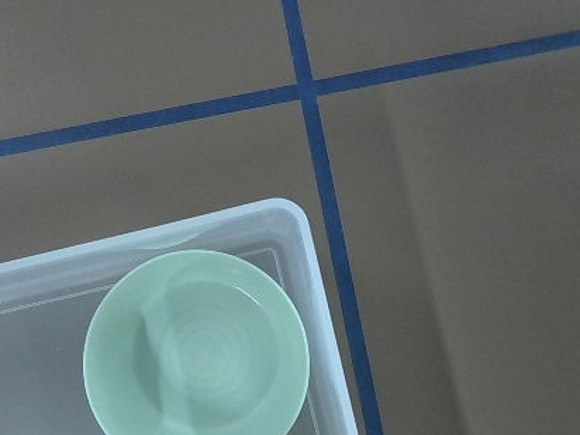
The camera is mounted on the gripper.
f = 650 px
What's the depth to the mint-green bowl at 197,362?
382 mm

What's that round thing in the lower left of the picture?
a mint-green bowl

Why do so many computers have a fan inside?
The fan moves air over the hot parts to keep them from overheating.

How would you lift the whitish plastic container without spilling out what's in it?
Hold opposite sides and keep it level

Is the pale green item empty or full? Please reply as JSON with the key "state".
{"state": "empty"}

